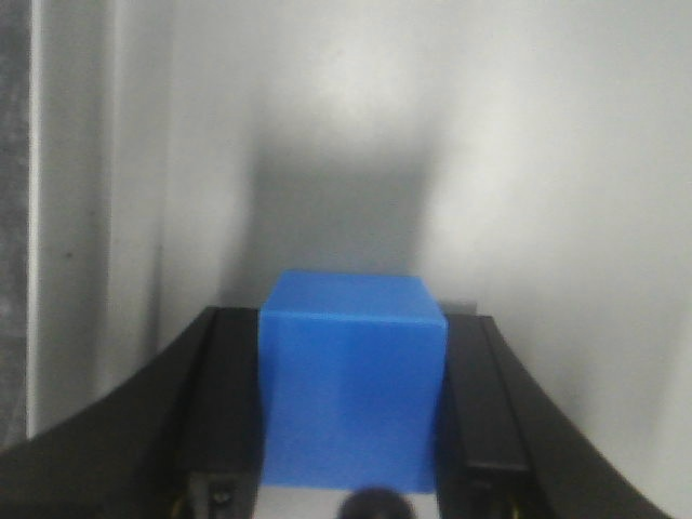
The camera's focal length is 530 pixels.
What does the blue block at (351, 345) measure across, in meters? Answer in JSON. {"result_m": 0.035}
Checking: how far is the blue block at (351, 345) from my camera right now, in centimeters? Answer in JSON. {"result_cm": 10.4}
